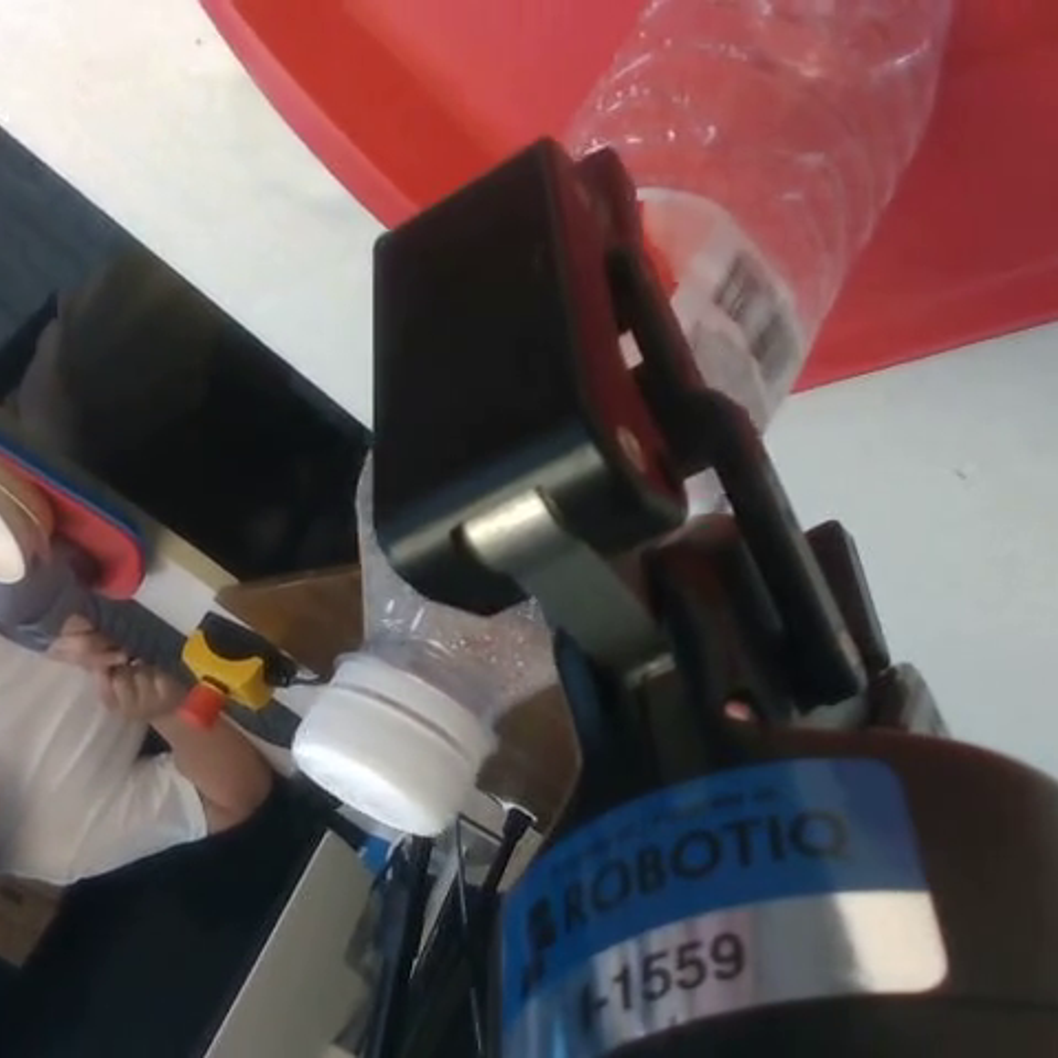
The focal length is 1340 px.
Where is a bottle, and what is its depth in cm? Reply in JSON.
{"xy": [761, 120], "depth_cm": 28.2}
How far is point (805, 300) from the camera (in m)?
0.28
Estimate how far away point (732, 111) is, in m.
0.28
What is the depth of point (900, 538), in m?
0.53
